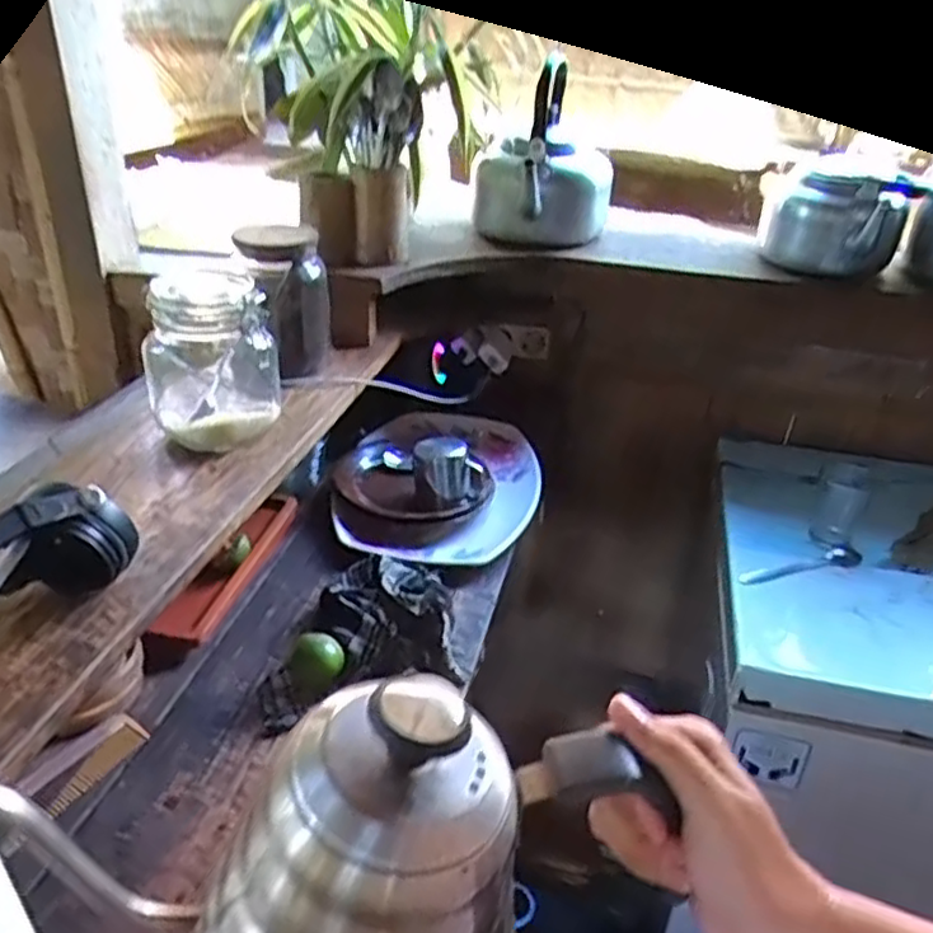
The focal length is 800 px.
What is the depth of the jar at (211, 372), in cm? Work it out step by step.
Opposite edges: (211, 270), (211, 453)
Actual size: about 17.6 cm
Size in pixels = 453 - 270 = 183 px
Depth = focal length * actual size / size in pixels = 800 * 17.6 / 183 = 76.9 cm
